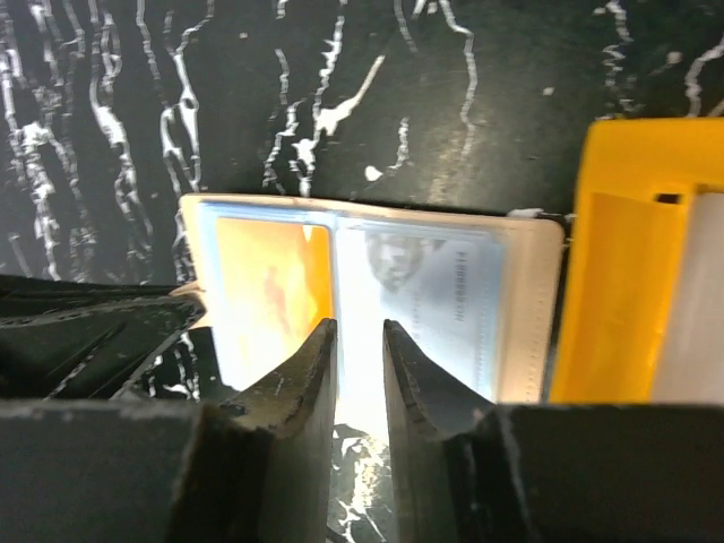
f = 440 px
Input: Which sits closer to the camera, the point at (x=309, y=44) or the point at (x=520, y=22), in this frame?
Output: The point at (x=520, y=22).
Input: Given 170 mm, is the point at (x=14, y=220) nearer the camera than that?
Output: Nope
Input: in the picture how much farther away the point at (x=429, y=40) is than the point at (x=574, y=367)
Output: 26 mm.
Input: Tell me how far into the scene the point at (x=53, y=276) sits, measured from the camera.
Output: Around 316 mm.
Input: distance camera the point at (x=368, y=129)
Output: Maybe 158 mm.
